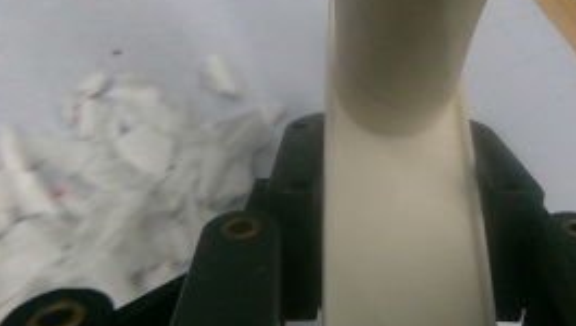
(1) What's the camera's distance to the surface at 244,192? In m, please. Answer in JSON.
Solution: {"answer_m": 0.190}
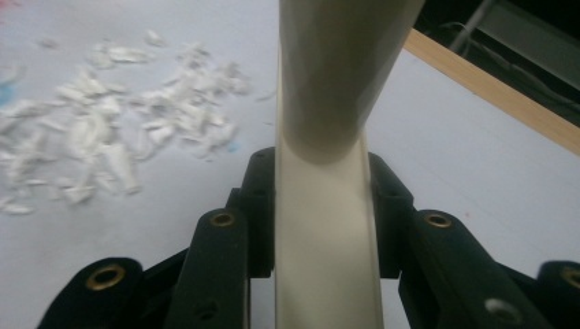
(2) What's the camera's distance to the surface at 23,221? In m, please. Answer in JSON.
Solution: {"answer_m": 0.188}
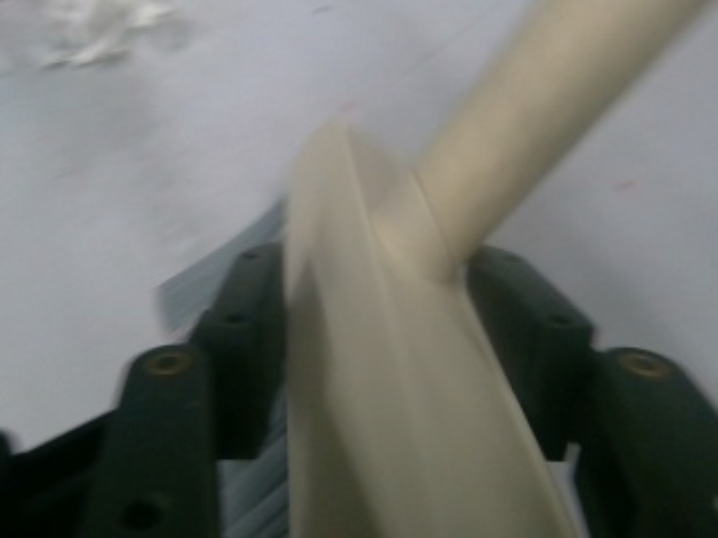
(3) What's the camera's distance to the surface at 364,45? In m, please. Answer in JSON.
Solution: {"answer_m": 0.195}
